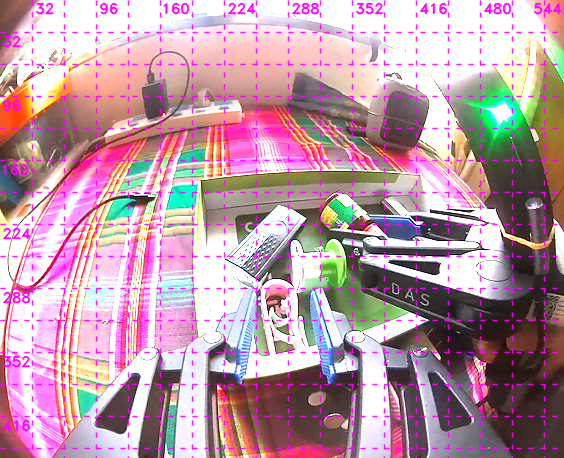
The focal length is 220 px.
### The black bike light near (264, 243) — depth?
14.1 cm.

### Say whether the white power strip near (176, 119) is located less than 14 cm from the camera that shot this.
No.

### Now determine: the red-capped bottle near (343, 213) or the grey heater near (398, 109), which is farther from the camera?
The grey heater.

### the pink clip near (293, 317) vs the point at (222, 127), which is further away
The point at (222, 127).

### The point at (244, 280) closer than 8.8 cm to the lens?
No.

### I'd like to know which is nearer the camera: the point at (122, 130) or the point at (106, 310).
The point at (106, 310).

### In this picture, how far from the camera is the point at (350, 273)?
16.1 cm.

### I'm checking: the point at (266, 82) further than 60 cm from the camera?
No.

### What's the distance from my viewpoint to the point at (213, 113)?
30.3 cm.

